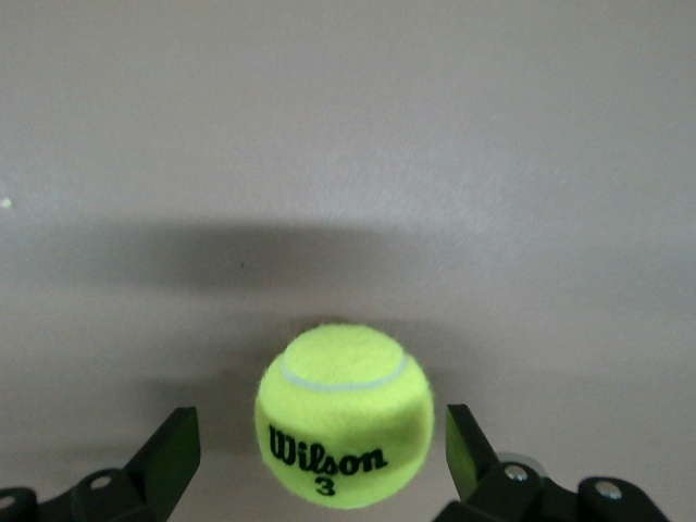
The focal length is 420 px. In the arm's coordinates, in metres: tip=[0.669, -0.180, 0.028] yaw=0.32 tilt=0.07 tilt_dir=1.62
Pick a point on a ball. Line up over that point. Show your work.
Ball: at (345, 419)
Spot straight below the gripper: (322, 415)
Gap right in the image ≈ 0.009 m
Gap up in the image ≈ 0.010 m
Image right, in the arm's axes = (cos(yaw), sin(yaw)) = (cos(0.32), sin(0.32)) = (0.949, 0.315)
Image up, in the arm's axes = (-sin(yaw), cos(yaw)) = (-0.315, 0.949)
Move = gap right × image right + gap up × image up = 0.009 × (0.949, 0.315) + 0.010 × (-0.315, 0.949) = (0.005, 0.012) m
Target = tip + move = (0.669, -0.180) + (0.005, 0.012) = (0.674, -0.168) m
Distance to move = √(0.005² + 0.012²) = 0.013 m
Lined up before the move (within 0.02 m)? 0.013 < 0.02, so yes
